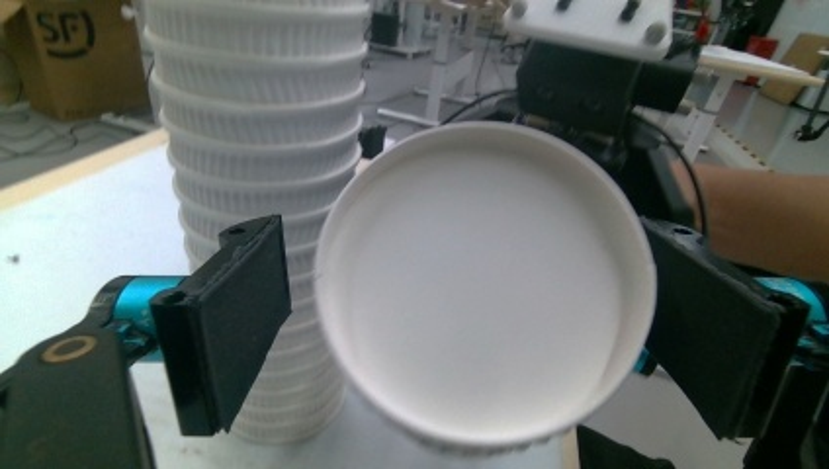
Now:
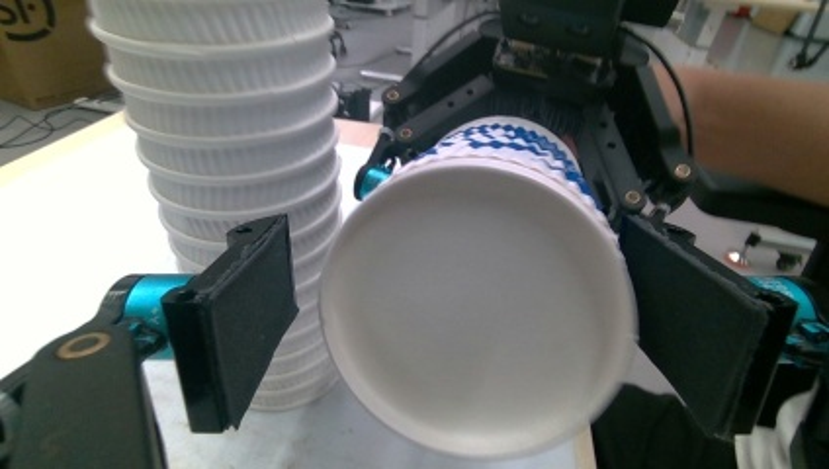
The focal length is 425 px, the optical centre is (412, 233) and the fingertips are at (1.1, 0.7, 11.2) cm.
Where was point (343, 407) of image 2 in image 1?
[336, 443]
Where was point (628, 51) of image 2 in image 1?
[641, 137]
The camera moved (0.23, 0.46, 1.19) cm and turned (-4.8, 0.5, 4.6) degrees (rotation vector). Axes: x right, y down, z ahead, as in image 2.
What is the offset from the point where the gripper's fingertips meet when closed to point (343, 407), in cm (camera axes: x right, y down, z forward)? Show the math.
In image 1: (336, 443)
Lens distortion: small
With the camera's turn undone = (336, 443) rotated by (4.8, -0.5, -4.6) degrees = (350, 406)
Disparity in x = 350 - 343 = 7 px, too small to triangulate
Estimated depth ~ 24.0 cm
Right of the camera = (x - centre x) * depth / focal length = (343 - 412) * 24.0 / 425 = -3.9 cm
Down from the camera = (y - centre y) * depth / focal length = (407 - 233) * 24.0 / 425 = 9.8 cm
From the fingertips = (right, down, depth) - fingertips = (-3.9, 9.8, 24.0) - (1.1, 0.7, 11.2) = (-5.0, 9.1, 12.8) cm
If I closed now, would that point be between the fingertips? no
